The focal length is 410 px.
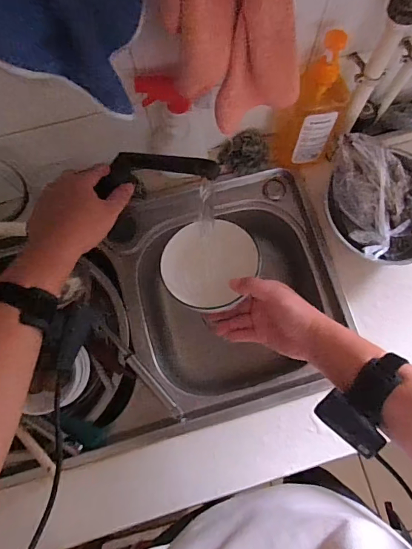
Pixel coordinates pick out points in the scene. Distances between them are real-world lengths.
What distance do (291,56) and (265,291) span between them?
0.903ft

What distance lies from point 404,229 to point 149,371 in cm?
47.5

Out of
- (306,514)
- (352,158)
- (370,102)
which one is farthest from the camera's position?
(370,102)

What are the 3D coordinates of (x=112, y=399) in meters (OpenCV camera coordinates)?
(-0.149, 0.199, 0.679)

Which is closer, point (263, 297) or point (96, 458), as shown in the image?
point (263, 297)

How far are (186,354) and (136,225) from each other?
27.0 cm

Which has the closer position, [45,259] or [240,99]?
[45,259]

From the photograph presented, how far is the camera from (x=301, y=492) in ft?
1.334

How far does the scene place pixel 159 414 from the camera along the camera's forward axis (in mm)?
665

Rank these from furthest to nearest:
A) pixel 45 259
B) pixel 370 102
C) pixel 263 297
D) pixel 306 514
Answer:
pixel 370 102
pixel 263 297
pixel 45 259
pixel 306 514

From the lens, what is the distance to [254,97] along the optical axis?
0.495 m

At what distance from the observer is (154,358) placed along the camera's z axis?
2.276 ft

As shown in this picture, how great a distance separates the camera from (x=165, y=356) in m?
0.812

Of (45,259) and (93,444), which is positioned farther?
(93,444)

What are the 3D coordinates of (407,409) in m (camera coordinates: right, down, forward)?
(0.200, 0.133, 0.405)

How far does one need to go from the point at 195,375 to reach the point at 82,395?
0.221m

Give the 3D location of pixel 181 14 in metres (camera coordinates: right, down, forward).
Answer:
(-0.023, -0.238, 0.356)

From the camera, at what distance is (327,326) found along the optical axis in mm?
464

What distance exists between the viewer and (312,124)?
608 mm

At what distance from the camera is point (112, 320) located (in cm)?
70.7

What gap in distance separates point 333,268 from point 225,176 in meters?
0.252

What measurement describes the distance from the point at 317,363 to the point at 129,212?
1.370ft

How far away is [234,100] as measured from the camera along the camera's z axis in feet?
1.600
